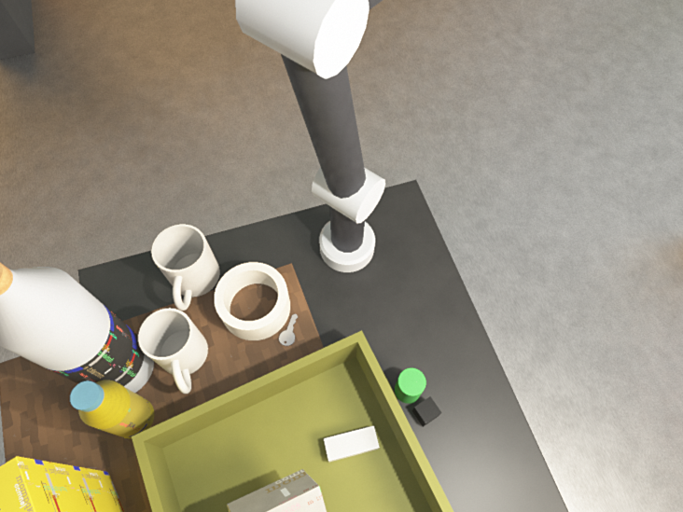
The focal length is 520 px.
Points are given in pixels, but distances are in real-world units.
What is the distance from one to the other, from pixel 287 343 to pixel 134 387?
20.9 cm

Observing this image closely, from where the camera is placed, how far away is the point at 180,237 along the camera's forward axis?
748mm

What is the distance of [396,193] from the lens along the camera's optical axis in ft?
2.798

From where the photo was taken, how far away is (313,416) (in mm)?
693

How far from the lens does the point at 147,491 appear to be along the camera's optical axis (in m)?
0.588

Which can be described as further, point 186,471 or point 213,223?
point 213,223

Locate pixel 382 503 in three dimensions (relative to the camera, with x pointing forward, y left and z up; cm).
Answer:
(64.8, -5.1, -30.7)

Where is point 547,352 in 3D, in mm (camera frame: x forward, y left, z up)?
(1600, -637, -298)

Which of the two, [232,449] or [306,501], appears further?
[232,449]

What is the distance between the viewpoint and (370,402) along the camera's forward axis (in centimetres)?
70.1

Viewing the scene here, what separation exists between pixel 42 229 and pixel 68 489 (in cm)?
148.6

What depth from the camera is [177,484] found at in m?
0.657

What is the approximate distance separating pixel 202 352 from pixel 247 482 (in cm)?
17.7

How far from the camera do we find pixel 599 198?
6.063ft

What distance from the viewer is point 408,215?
834 mm

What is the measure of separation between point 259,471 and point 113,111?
5.805 feet

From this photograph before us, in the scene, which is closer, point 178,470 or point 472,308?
point 178,470
